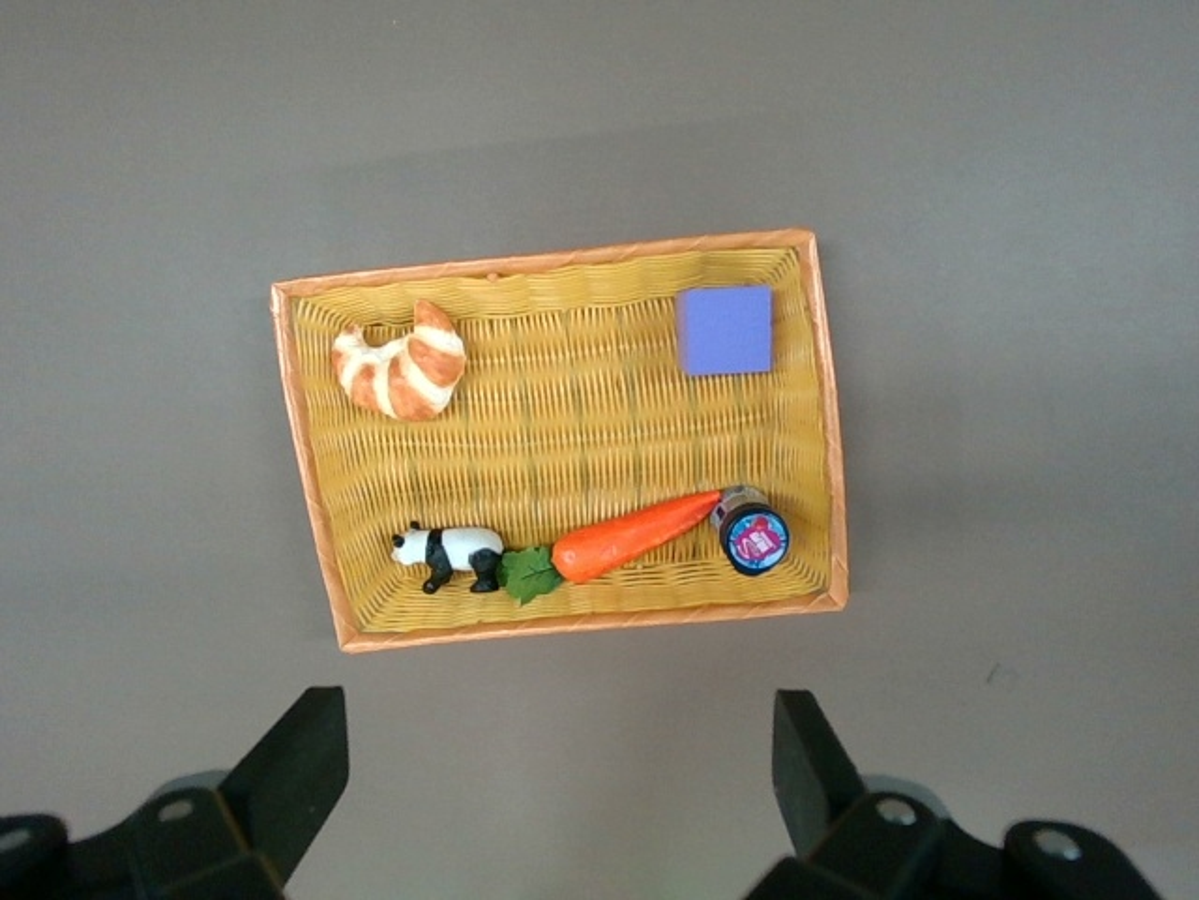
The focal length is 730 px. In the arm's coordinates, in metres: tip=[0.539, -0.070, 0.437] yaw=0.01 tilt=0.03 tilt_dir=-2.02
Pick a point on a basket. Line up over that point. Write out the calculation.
Basket: at (576, 422)
Going straight down, the gripper lands at: (600, 472)
Error right in the image ≈ -0.020 m
Error up in the image ≈ 0.041 m
Image right, in the arm's axes = (cos(yaw), sin(yaw)) = (cos(0.01), sin(0.01)) = (1.000, 0.010)
Image up, in the arm's axes = (-sin(yaw), cos(yaw)) = (-0.010, 1.000)
Move = error right × image right + error up × image up = -0.020 × (1.000, 0.010) + 0.041 × (-0.010, 1.000) = (-0.020, 0.041) m
Target = tip + move = (0.539, -0.070) + (-0.020, 0.041) = (0.519, -0.029) m
Length of the move = √((-0.020)² + 0.041²) = 0.046 m
Already lined up (within 0.02 m)? 0.046 ≥ 0.02, so no
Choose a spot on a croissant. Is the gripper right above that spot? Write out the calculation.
Croissant: at (401, 379)
Going straight down, the gripper lands at: (600, 472)
Error right in the image ≈ -0.146 m
Error up in the image ≈ 0.078 m
Image right, in the arm's axes = (cos(yaw), sin(yaw)) = (cos(0.01), sin(0.01)) = (1.000, 0.010)
Image up, in the arm's axes = (-sin(yaw), cos(yaw)) = (-0.010, 1.000)
Move = error right × image right + error up × image up = -0.146 × (1.000, 0.010) + 0.078 × (-0.010, 1.000) = (-0.147, 0.077) m
Target = tip + move = (0.539, -0.070) + (-0.147, 0.077) = (0.392, 0.007) m
Length of the move = √((-0.147)² + 0.077²) = 0.166 m
Lined up (within 0.02 m)? 0.166 ≥ 0.02, so no
